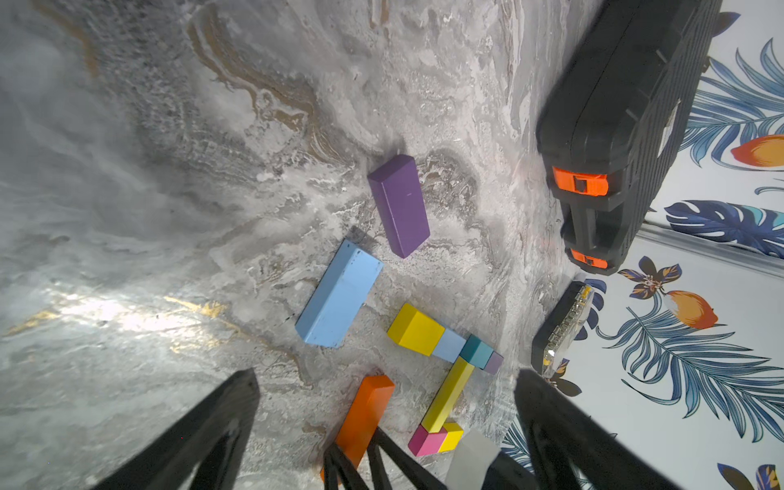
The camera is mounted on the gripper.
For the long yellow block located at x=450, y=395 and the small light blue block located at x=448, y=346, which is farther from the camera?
Ranking the long yellow block located at x=450, y=395 and the small light blue block located at x=448, y=346 by depth, the farther comes out as the long yellow block.
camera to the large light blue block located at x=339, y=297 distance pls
The distance between the lens and the large light blue block located at x=339, y=297 is 16.6 centimeters.
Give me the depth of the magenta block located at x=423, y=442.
From where the picture was taken, the magenta block located at x=423, y=442 is about 32.2 centimeters away.
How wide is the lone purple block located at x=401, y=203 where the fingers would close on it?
In reality, the lone purple block located at x=401, y=203 is 3.2 centimeters wide.
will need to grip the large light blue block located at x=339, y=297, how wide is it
Width-wise, the large light blue block located at x=339, y=297 comes in at 3.1 centimeters.
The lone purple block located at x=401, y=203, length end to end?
Judging from the image, the lone purple block located at x=401, y=203 is about 6.1 centimeters long.
